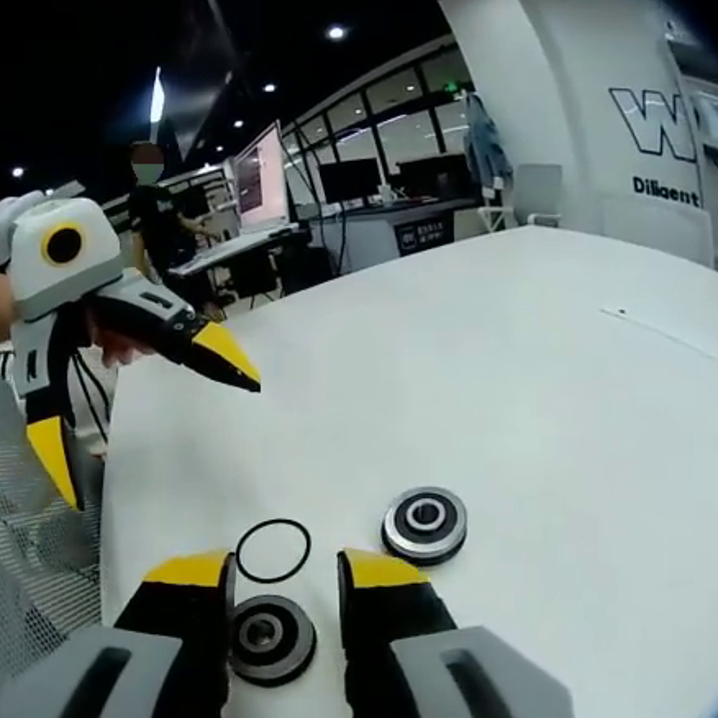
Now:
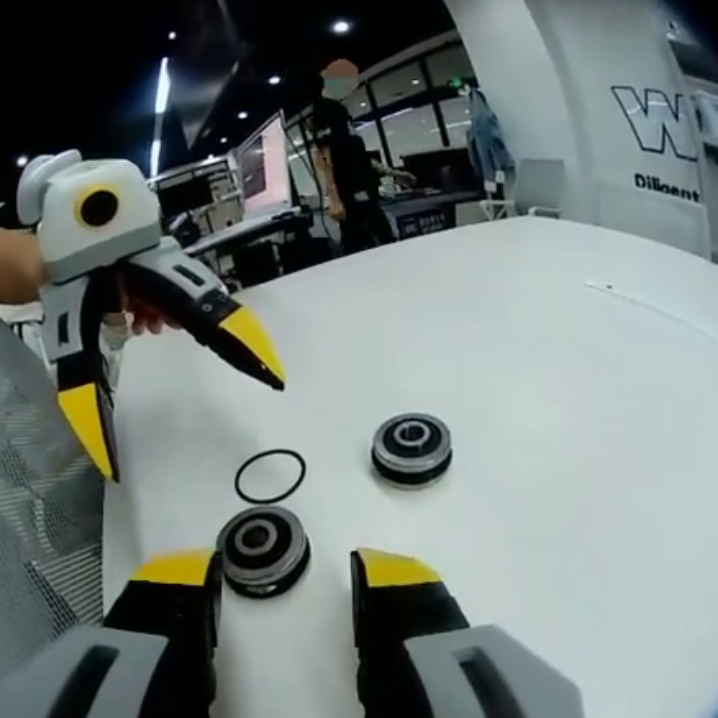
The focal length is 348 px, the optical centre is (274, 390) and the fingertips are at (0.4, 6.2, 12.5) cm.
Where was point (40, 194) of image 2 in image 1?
[8, 235]
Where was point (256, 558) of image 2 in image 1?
[263, 655]
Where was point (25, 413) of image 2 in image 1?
[4, 452]
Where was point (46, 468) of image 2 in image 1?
[30, 504]
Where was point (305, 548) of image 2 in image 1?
[312, 640]
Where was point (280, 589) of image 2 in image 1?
[289, 679]
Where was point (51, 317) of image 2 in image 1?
[21, 354]
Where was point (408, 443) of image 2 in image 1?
[422, 526]
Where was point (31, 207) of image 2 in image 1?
[1, 248]
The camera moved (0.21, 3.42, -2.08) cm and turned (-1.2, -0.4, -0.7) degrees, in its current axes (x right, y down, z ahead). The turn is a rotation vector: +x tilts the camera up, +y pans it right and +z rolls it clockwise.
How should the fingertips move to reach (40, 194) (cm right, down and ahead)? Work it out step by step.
Same point in image 1: (8, 235)
Lens distortion: too large to triangulate
Depth ~ 14.5 cm
Right of the camera ~ -13.8 cm
Down from the camera ~ -11.5 cm
From the fingertips = (right, down, depth) - fingertips = (-13.8, -11.5, 14.5) - (0.4, 6.2, 12.5) = (-14.2, -17.7, 2.0) cm
Between the fingers? no
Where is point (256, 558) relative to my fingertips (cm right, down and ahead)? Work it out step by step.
Same point in image 1: (263, 655)
Lens distortion: too large to triangulate
Depth ~ 13.4 cm
Right of the camera ~ -0.8 cm
Down from the camera ~ 7.0 cm
From the fingertips = (right, down, depth) - fingertips = (-0.8, 7.0, 13.4) - (0.4, 6.2, 12.5) = (-1.2, 0.8, 0.9) cm
Between the fingers? maybe
